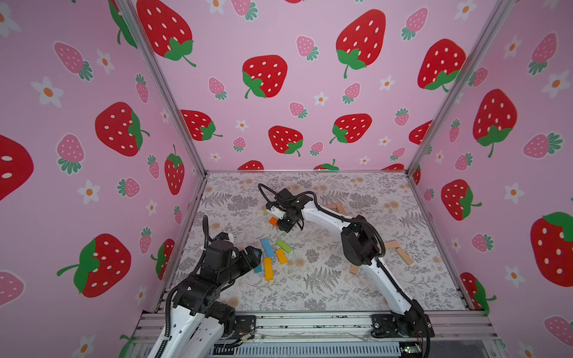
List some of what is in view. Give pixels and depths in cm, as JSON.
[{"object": "long yellow wooden block", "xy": [268, 262], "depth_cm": 89.8}, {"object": "short yellow wooden block", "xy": [283, 259], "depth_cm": 90.4}, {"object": "aluminium base rail frame", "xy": [298, 333], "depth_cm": 73.9}]
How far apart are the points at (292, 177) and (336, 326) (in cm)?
73.3
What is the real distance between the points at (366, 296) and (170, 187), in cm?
92.2
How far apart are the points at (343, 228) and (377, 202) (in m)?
0.547
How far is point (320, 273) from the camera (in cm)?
87.5
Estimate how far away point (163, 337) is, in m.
0.436
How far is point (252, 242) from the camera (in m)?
0.960
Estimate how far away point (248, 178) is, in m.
1.204
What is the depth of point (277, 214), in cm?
92.3
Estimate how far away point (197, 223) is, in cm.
101.9
